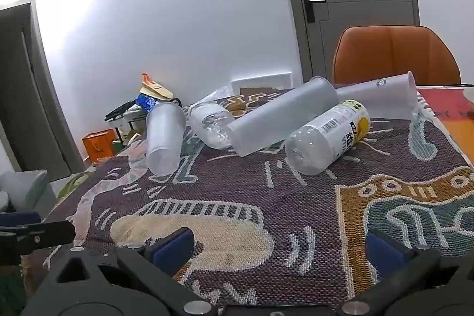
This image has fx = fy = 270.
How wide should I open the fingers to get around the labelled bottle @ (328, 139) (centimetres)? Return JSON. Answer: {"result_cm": 5.7}
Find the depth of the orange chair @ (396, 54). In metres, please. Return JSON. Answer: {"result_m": 0.822}
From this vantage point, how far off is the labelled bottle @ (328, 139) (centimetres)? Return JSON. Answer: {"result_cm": 31.2}
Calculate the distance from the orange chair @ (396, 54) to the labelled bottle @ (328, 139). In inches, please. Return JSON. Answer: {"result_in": 28.4}
